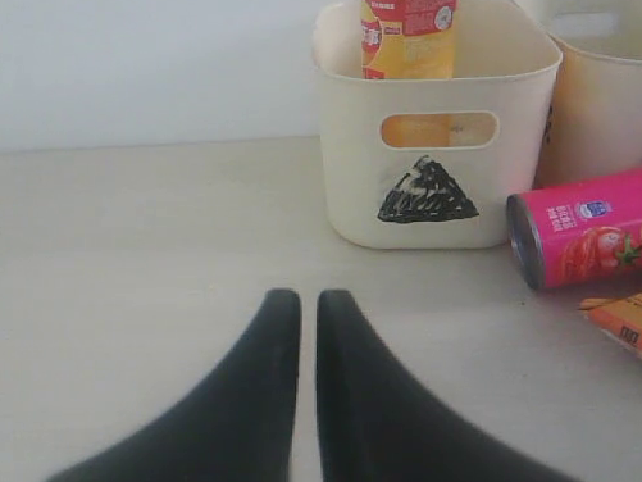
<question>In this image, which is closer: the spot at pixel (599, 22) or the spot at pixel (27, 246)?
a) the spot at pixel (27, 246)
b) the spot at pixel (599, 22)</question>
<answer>a</answer>
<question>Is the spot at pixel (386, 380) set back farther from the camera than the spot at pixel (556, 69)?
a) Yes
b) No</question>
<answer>b</answer>
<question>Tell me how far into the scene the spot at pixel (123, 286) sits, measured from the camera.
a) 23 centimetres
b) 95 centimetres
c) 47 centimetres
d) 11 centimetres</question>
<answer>c</answer>
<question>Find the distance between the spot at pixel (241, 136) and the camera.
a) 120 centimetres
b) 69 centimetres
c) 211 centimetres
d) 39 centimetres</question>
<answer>b</answer>
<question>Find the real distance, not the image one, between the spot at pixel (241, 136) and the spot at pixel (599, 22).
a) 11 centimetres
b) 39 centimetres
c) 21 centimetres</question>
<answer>b</answer>
